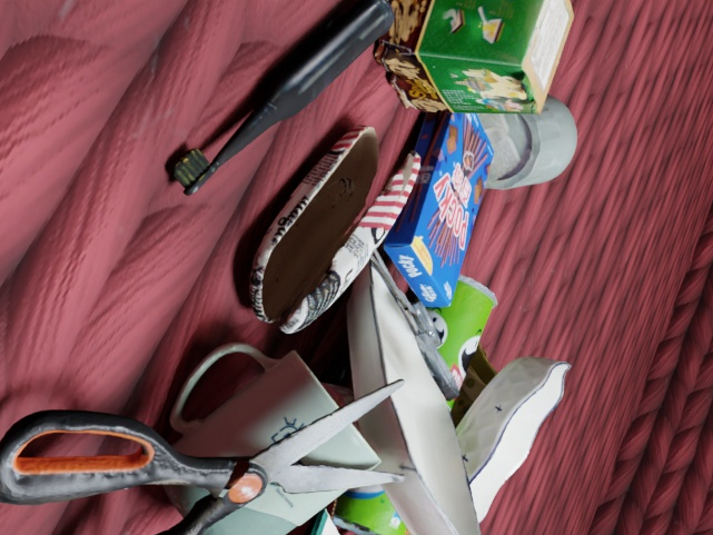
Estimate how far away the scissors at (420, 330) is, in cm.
77.8
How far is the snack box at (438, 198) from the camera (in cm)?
80.3
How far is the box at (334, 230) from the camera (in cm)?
65.5
